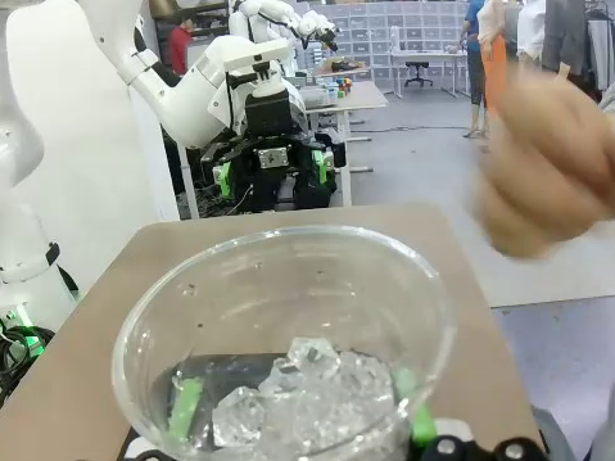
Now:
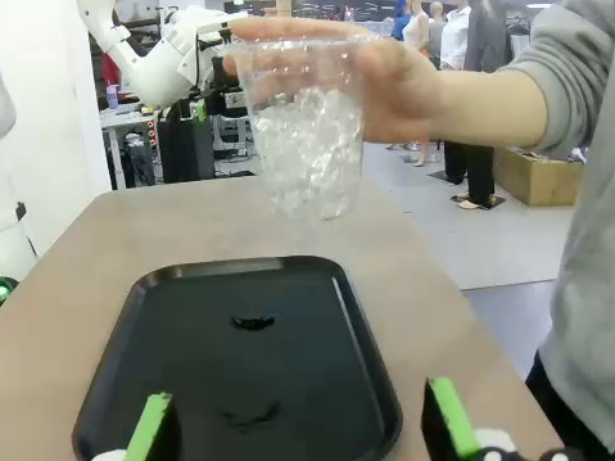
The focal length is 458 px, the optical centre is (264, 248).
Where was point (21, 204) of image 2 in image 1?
[53, 245]
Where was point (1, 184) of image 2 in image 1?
[28, 227]
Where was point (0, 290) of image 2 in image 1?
[31, 341]
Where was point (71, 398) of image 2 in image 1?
out of view
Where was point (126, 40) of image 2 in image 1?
[152, 68]
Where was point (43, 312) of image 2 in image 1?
[57, 401]
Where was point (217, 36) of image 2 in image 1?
[251, 71]
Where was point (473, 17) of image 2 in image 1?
[550, 3]
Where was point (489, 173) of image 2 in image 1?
hidden
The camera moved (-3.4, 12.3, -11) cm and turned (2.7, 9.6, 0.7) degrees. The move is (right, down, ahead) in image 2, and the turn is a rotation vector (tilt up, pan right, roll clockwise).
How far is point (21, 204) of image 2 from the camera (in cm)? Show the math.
Same point in image 1: (53, 245)
Lens distortion: too large to triangulate
Depth ~ 82.6 cm
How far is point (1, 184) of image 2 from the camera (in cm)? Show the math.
Same point in image 1: (28, 227)
Lens distortion: too large to triangulate
Depth ~ 75.7 cm
